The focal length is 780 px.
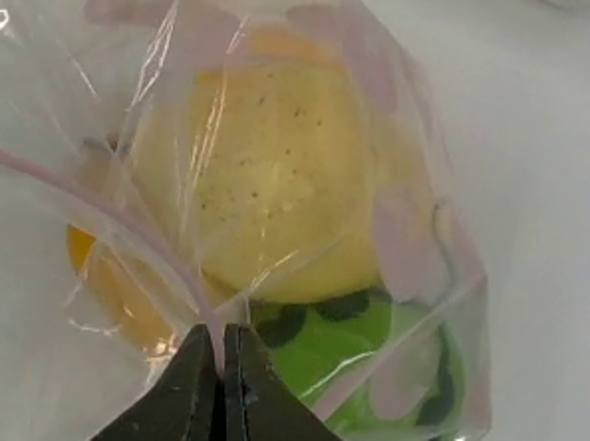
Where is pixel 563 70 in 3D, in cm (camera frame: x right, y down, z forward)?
(12.6, -7.1, 37.6)

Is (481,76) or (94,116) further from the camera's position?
(481,76)

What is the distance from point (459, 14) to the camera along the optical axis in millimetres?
376

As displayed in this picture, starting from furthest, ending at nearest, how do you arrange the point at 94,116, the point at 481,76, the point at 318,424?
the point at 481,76, the point at 94,116, the point at 318,424

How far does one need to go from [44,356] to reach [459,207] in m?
0.191

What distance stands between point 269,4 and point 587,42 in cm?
15.3

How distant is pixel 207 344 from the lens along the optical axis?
0.131 m

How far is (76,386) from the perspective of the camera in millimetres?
316

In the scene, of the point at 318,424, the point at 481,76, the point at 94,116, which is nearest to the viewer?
the point at 318,424

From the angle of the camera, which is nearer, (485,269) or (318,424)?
(318,424)

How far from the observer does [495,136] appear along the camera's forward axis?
36.4 centimetres

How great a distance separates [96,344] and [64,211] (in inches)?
2.25

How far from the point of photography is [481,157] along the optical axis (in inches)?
14.18

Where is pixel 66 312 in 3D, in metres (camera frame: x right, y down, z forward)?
(-0.096, 0.039, 0.322)

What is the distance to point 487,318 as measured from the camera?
343 millimetres

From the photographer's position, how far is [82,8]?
0.346 meters

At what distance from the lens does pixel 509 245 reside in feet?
1.156

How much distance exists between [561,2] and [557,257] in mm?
121

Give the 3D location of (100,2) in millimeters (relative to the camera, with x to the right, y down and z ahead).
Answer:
(-88, -98, 347)

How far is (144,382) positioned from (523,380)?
162 mm

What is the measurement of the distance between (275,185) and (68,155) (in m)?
0.114

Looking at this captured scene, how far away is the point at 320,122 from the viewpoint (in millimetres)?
263
